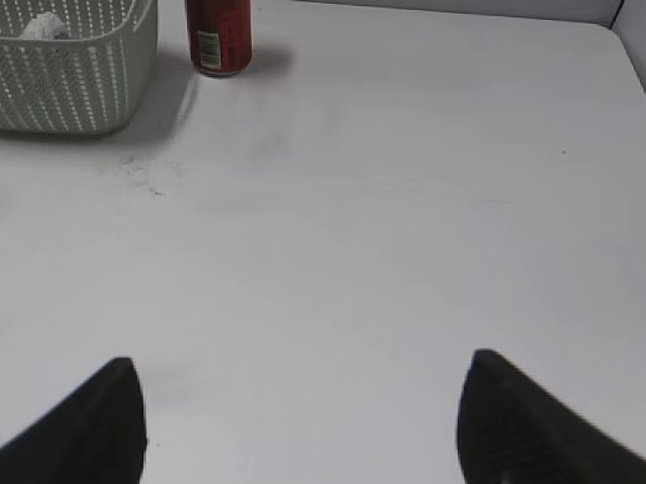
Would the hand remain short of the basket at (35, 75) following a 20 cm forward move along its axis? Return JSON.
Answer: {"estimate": true}
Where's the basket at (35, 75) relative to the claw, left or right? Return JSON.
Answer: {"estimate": "left"}
